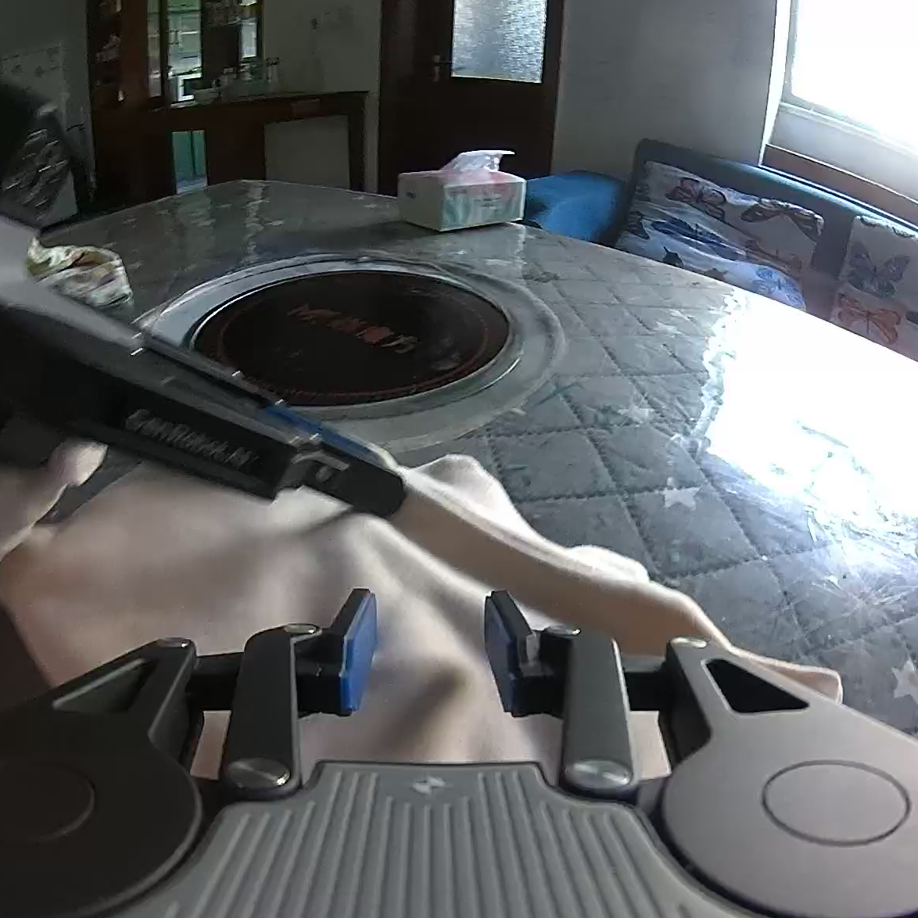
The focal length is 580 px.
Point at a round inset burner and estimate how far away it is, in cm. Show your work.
Pixel: (331, 336)
Edges: (192, 346), (509, 329)
Apparent span = √((509 - 192)² + (346 - 329)²) = 317 px
Actual span ≈ 22.5 cm
Distance = focal length × actual span / apparent span = 580 × 22.5 / 317 = 41.2 cm
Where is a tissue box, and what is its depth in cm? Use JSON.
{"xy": [465, 195], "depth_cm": 57.2}
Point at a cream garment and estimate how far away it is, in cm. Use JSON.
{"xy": [165, 555], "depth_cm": 18.9}
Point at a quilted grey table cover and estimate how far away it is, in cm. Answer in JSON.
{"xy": [851, 509], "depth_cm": 25.5}
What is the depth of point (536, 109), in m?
2.042
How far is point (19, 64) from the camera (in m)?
2.482
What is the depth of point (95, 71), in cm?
318.1
